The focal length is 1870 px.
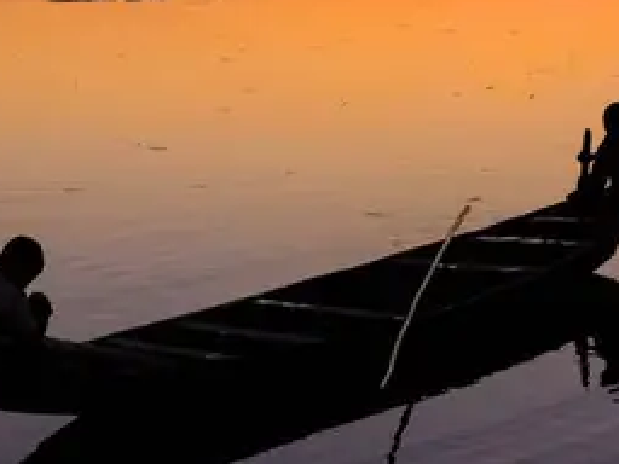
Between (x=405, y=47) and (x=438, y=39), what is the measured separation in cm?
60

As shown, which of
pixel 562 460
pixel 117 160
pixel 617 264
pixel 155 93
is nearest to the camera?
pixel 562 460

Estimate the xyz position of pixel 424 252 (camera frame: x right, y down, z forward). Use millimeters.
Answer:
(745, 133, 12138)

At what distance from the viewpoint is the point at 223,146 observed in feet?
54.9

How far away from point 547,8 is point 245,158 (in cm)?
902

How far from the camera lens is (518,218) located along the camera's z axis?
12844 millimetres

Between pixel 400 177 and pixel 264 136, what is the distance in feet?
6.90

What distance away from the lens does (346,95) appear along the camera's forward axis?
743 inches

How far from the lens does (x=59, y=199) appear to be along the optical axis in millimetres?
14892

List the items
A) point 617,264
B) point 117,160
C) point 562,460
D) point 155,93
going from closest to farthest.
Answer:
point 562,460, point 617,264, point 117,160, point 155,93

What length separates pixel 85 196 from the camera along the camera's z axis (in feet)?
49.0

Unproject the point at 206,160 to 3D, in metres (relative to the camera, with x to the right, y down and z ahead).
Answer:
(-0.88, -0.61, 16.16)

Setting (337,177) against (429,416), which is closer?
(429,416)

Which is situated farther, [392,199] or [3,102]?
[3,102]

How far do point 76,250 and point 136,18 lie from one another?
10.7 metres

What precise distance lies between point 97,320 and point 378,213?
332cm

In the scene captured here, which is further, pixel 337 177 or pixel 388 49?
pixel 388 49

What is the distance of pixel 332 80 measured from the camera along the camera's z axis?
1964 centimetres

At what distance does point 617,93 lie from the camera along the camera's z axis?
18.7 m

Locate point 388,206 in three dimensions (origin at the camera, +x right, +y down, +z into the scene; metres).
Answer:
(0.61, -0.20, 14.64)

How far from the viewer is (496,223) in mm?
12971

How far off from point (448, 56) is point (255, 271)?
27.9 ft

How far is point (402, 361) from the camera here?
10.4 metres
